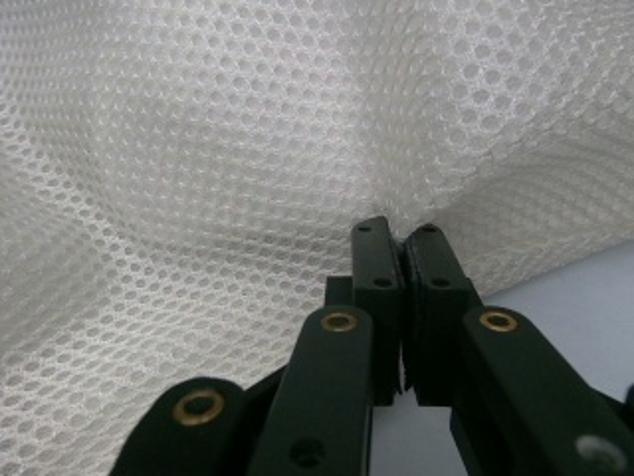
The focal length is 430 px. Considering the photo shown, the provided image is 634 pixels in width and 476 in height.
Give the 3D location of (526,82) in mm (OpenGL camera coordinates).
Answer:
(47, 35, -92)

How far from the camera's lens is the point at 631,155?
107 mm

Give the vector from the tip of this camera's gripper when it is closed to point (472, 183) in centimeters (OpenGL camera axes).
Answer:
(1.8, 2.0, 1.0)

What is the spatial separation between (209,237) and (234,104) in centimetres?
4.2

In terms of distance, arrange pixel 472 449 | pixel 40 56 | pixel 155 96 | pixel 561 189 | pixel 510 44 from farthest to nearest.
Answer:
pixel 40 56 → pixel 155 96 → pixel 561 189 → pixel 510 44 → pixel 472 449

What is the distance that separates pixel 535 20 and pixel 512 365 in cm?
7.7

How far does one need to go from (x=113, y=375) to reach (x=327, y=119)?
9.0 cm

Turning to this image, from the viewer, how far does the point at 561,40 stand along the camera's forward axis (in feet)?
0.300

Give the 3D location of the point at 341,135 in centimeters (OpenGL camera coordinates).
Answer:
(0.8, 3.0, -12.8)

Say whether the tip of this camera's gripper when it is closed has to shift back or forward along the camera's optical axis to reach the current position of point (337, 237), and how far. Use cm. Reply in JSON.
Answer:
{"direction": "forward", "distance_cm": 2.3}

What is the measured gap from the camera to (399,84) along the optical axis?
11.0 cm

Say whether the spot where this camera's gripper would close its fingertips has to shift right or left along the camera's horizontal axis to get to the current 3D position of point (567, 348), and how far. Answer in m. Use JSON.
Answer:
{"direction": "right", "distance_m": 0.059}

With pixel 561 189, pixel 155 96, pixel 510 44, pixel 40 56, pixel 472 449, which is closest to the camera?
pixel 472 449

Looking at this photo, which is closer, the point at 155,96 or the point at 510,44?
the point at 510,44

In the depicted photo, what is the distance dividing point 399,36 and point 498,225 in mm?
58

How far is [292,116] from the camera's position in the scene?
5.13 inches

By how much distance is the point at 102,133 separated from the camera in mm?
149

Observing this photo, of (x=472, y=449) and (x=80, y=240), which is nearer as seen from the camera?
(x=472, y=449)

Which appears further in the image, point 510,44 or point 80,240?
point 80,240

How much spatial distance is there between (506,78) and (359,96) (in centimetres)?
4.3

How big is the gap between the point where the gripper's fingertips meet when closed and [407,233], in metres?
0.010

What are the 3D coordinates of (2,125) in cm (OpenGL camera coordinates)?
(-12.0, 4.3, -17.6)

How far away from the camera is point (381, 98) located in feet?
0.385

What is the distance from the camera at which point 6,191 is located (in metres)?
0.153

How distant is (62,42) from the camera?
0.170m

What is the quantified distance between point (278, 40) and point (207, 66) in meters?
0.023

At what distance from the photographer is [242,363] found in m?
0.118
